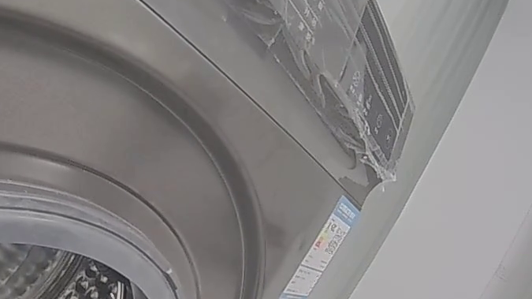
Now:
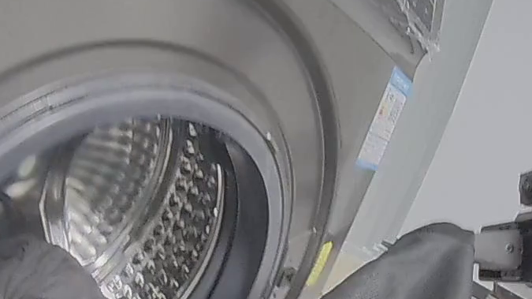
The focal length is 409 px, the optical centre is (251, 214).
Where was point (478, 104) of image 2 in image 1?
[423, 217]
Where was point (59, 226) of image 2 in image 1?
out of view
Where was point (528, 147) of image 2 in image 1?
[466, 265]
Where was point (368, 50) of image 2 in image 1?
[313, 178]
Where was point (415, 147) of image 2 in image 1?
[355, 251]
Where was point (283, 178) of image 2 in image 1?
out of view
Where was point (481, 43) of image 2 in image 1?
[435, 159]
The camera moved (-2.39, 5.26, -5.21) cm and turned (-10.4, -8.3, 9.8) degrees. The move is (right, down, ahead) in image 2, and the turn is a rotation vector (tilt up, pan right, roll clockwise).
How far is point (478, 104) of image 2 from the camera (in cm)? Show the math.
Same point in image 1: (423, 217)
Lens distortion: too large to triangulate
Depth by eye ≈ 217.4 cm
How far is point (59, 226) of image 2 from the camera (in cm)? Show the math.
Same point in image 1: out of view, so can't triangulate
Depth by eye ≈ 52.1 cm
